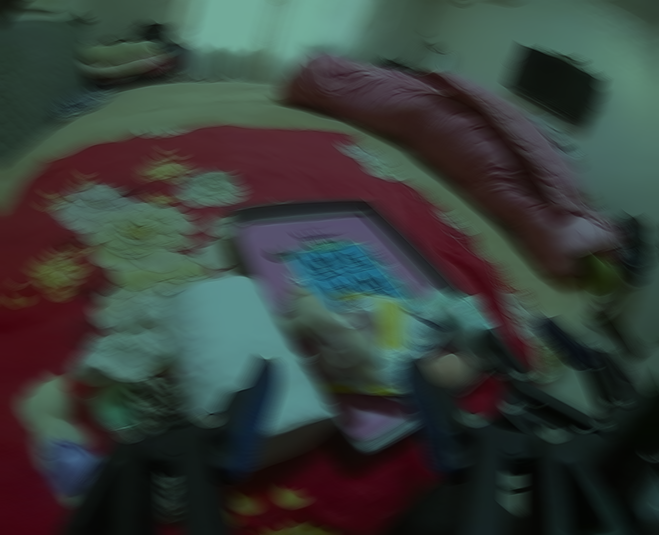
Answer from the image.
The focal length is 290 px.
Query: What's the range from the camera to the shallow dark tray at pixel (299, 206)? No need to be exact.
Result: 40 cm
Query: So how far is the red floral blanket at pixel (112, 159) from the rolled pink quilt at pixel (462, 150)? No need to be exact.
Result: 87 cm
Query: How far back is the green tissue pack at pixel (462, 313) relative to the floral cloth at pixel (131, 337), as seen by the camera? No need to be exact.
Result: 10 cm
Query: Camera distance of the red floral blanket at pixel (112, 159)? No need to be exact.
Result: 44 cm
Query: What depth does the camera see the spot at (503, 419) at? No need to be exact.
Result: 11 cm
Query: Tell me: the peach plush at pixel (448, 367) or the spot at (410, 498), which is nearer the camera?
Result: the spot at (410, 498)
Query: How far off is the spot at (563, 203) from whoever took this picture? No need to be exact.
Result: 47 cm
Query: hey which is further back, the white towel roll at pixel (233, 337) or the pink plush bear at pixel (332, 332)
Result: the pink plush bear
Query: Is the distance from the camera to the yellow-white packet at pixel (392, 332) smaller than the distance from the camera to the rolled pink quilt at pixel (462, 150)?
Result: yes
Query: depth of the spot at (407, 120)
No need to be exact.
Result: 87 cm
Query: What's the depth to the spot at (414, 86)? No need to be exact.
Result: 91 cm
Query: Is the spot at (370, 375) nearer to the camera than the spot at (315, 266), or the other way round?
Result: the spot at (370, 375)
